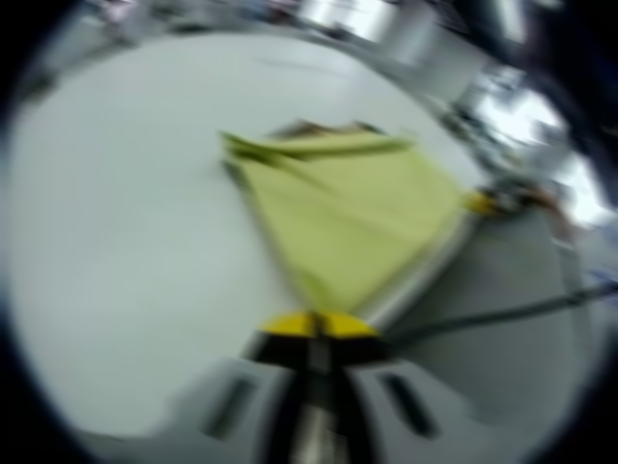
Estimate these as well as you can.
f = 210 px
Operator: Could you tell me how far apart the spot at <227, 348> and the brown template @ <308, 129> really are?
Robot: about 0.248 m
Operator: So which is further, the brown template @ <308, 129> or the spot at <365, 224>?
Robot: the brown template @ <308, 129>
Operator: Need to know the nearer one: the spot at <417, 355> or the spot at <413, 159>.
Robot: the spot at <417, 355>
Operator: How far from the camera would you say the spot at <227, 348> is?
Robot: about 0.101 m
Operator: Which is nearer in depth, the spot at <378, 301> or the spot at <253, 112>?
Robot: the spot at <378, 301>
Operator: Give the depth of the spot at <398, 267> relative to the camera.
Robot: about 0.168 m
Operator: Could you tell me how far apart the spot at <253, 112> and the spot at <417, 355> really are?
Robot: about 0.333 m
